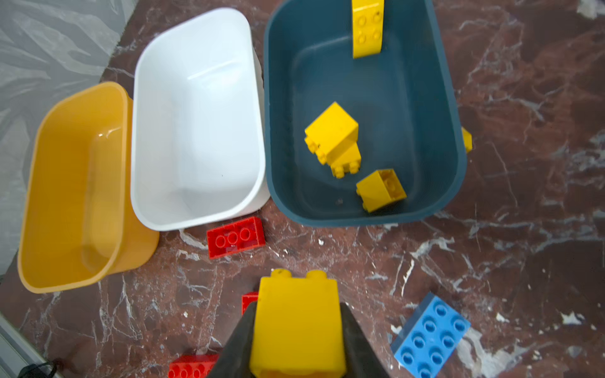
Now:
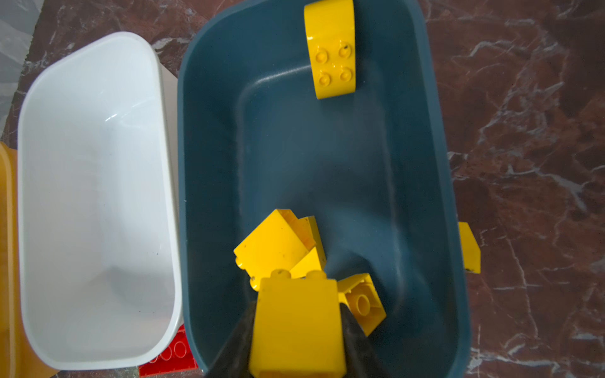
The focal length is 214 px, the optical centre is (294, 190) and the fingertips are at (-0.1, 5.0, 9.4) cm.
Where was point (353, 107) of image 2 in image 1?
[378, 62]
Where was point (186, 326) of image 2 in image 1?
[268, 182]
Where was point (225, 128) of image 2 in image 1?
[286, 77]
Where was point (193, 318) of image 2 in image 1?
[273, 178]
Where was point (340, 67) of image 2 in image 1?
[373, 30]
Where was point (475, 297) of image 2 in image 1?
[471, 183]
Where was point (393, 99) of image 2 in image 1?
[408, 51]
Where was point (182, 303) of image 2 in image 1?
[266, 167]
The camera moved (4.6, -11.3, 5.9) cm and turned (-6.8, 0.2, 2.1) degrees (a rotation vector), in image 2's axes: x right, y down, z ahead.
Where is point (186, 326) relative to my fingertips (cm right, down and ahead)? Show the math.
Same point in image 1: (268, 182)
Lens distortion: small
With the camera's turn undone = (268, 182) rotated by (6.8, -0.2, -2.1) degrees = (266, 157)
Parallax in y = 157 − 326 = -169 px
Pixels from centre = 157 − 190 = -33 px
Depth = (focal length × move down − pixels from centre × move ahead) / parallax = (214 × (-11.3) − (-33) × 5.9) / (-169) = (-2418.2 − (-194.7)) / (-169) = -2223.5 / (-169) = 13.2 cm
Right of the camera ≈ -6.7 cm
Down from the camera ≈ 7.9 cm
From the fingertips = (right, down, depth) − fingertips = (-6.7, 7.9, 13.2) − (-0.1, 5.0, 9.4) = (-6.6, 2.9, 3.8) cm
Between the fingers? no
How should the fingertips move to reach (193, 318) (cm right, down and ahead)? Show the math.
Same point in image 1: (273, 178)
Lens distortion: small
With the camera's turn undone = (273, 178) rotated by (6.8, -0.2, -2.1) degrees = (271, 153)
Parallax in y = 153 − 318 = -165 px
Pixels from centre = 153 − 190 = -37 px
Depth = (focal length × move down − pixels from centre × move ahead) / parallax = (214 × (-11.3) − (-37) × 5.9) / (-165) = (-2418.2 − (-218.3)) / (-165) = -2199.9 / (-165) = 13.3 cm
Right of the camera ≈ -6.3 cm
Down from the camera ≈ 7.5 cm
From the fingertips = (right, down, depth) − fingertips = (-6.3, 7.5, 13.3) − (-0.1, 5.0, 9.4) = (-6.2, 2.5, 3.9) cm
Between the fingers? no
